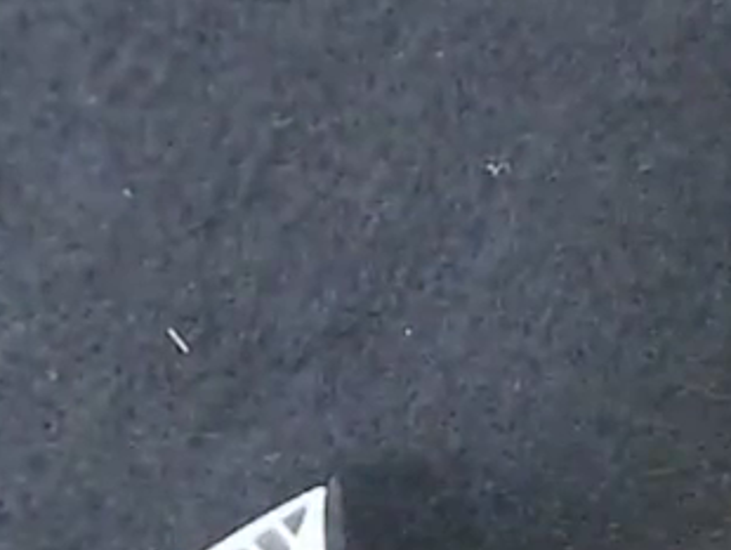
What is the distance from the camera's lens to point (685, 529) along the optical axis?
14.0cm

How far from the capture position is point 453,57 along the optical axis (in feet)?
0.456

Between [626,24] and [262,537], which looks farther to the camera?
[626,24]

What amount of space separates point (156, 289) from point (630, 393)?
6.3cm

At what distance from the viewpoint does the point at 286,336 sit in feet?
0.441

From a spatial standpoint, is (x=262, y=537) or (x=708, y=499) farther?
(x=708, y=499)

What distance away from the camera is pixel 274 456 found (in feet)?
0.437

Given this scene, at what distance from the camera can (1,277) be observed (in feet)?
0.427

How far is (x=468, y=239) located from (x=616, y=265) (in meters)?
0.020

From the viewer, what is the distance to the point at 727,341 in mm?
142

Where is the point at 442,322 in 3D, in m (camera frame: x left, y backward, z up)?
(-0.010, -0.137, -0.006)

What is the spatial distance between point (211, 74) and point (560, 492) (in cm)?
6.9

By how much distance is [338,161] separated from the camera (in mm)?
136

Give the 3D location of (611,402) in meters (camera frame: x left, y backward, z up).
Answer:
(-0.033, -0.140, -0.017)

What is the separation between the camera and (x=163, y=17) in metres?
0.134

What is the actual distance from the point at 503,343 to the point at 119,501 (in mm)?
52

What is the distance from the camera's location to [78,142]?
13.2cm

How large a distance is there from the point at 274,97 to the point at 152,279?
0.089ft

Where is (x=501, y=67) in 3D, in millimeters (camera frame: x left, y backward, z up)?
(-17, -140, 27)
